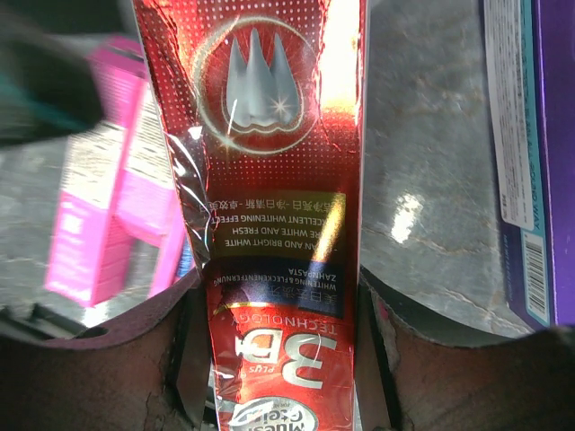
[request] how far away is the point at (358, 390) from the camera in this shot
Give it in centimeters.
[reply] 11.4 cm
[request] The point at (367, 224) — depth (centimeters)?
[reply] 22.2 cm
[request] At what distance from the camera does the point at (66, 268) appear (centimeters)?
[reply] 23.8 cm
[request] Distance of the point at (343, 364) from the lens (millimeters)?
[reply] 119 mm
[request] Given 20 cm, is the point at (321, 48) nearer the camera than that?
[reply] yep
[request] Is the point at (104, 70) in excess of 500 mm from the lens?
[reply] nope
